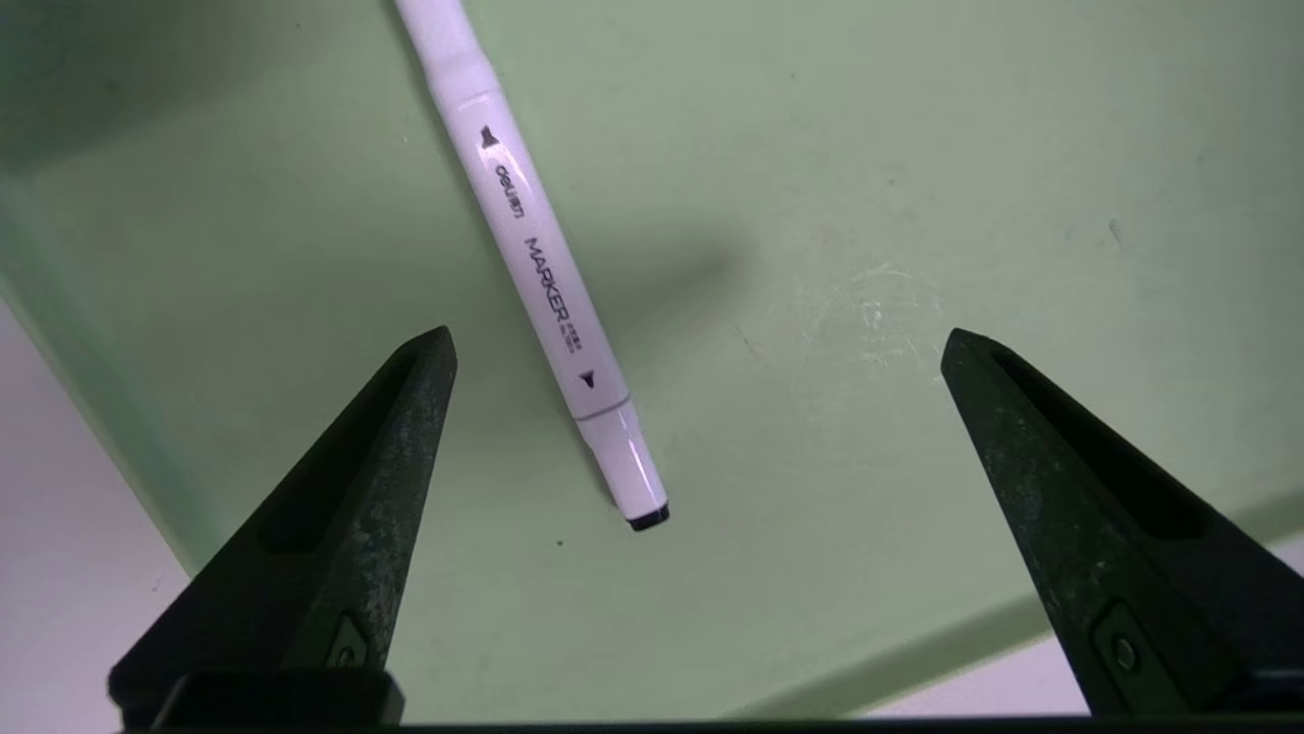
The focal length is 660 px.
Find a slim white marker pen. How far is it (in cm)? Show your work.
Location: (459, 74)
Opposite edges: (508, 269), (567, 245)
Apparent span = √((567 − 508)² + (269 − 245)²) = 64 px
True span ≈ 1.5 cm
Distance = focal length × true span / apparent span = 660 × 1.5 / 64 = 15.5 cm
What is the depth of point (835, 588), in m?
0.21
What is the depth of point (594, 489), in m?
0.19
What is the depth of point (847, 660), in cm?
21.3
